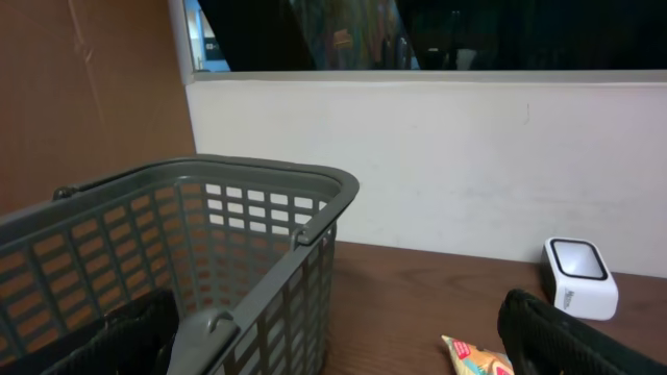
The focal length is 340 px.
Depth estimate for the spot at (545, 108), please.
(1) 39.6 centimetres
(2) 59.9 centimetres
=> 2
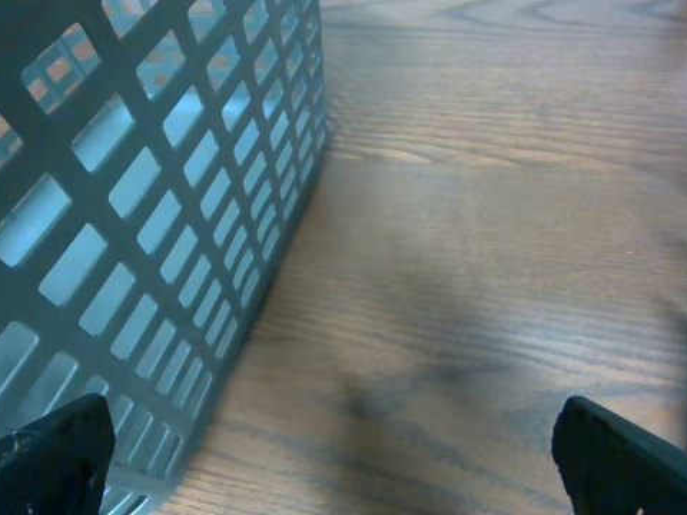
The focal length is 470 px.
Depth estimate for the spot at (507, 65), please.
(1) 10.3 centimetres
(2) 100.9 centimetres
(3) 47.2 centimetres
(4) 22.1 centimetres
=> 3
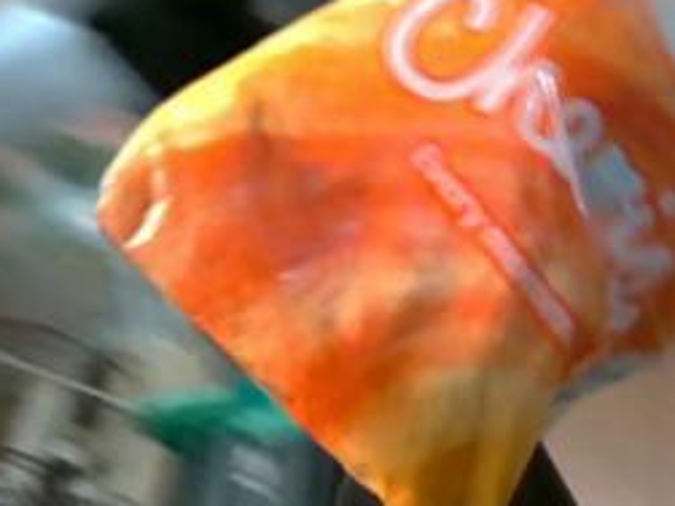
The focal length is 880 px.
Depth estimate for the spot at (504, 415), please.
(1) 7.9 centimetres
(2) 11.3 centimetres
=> 1
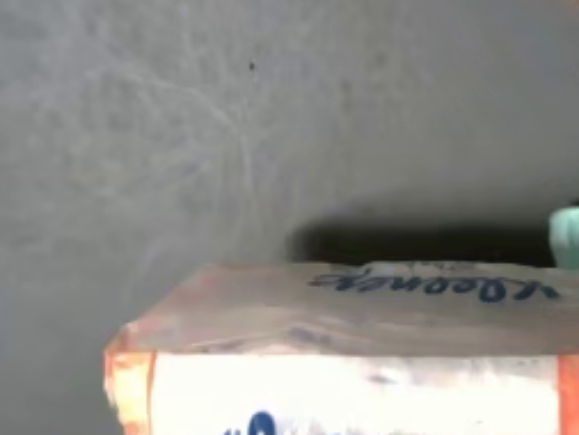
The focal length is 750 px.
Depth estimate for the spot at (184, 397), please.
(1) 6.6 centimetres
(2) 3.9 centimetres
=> 1
